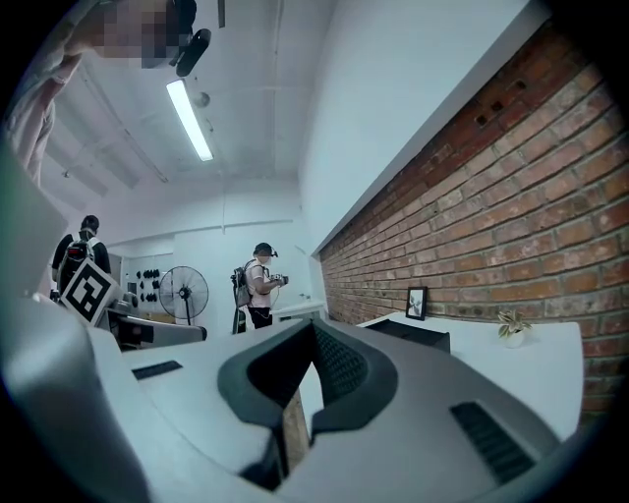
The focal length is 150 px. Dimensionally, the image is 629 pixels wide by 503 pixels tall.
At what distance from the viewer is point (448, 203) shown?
1.415 ft

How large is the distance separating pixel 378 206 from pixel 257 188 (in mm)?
2519

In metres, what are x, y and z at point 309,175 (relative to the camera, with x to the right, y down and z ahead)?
(-0.089, -1.008, 1.913)

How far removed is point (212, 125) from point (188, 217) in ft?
5.452

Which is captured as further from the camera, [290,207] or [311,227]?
[290,207]

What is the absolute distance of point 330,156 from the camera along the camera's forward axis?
112.7 centimetres

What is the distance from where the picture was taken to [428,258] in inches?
21.87

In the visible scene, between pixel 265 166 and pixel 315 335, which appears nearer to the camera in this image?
pixel 315 335

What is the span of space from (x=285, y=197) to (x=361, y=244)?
2073 mm

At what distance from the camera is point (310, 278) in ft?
7.861

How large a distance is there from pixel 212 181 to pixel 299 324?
3448 millimetres

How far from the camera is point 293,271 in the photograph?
7.940 ft

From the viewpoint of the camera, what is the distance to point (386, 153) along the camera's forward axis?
53.4cm

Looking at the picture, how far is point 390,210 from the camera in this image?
0.760 metres

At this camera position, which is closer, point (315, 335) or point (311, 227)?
point (315, 335)

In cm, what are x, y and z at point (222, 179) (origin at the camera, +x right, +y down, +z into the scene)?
(-186.7, -139.8, 254.2)

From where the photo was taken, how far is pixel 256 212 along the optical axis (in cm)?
253.9

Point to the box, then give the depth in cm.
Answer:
(414, 334), 31.6 cm
